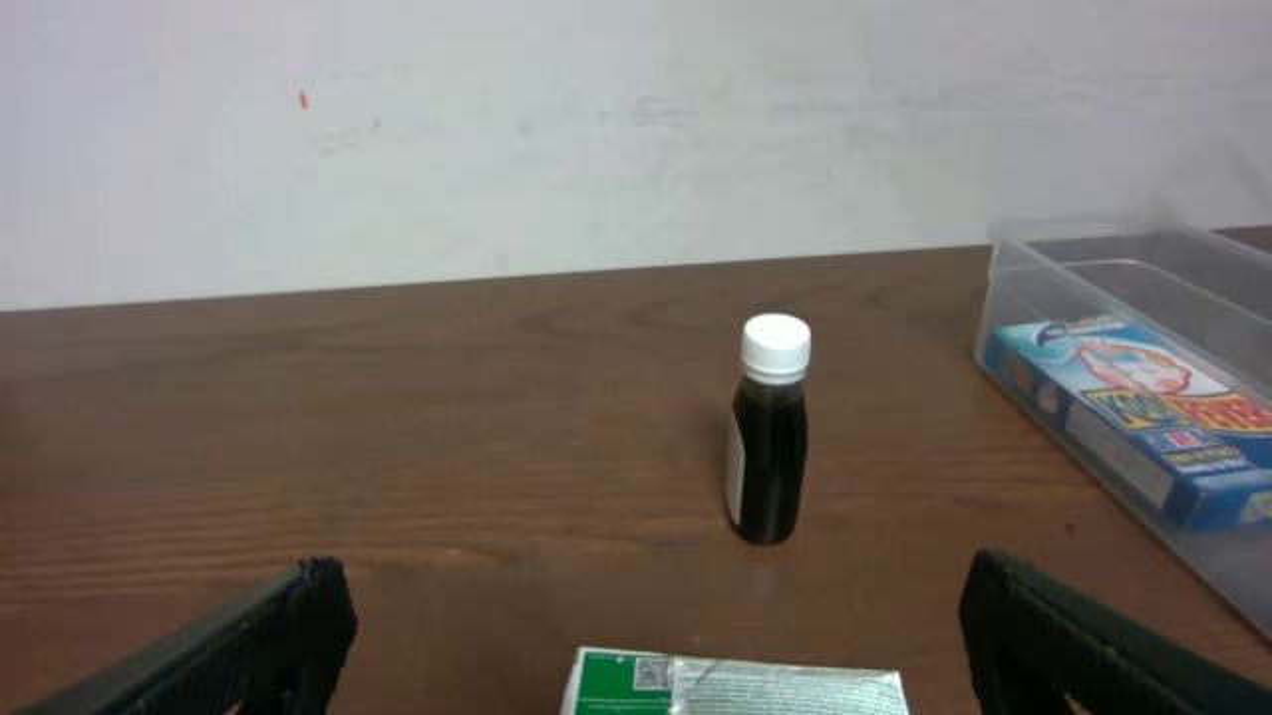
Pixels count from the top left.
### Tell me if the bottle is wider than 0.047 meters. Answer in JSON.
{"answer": false}

